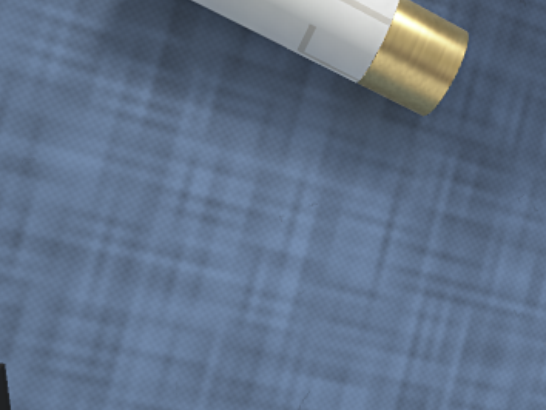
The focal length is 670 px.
From the viewpoint of this photo, point x=266, y=88 is 15.8 centimeters away.
The distance between the lens and point x=162, y=196 is 15.5 centimeters.
Looking through the camera, point x=141, y=244 is about 15.4 centimeters away.
The distance of point x=26, y=273 from point x=299, y=47 is about 7.6 centimeters.
In this image, the depth of point x=309, y=77 is roughly 16.0 centimeters.
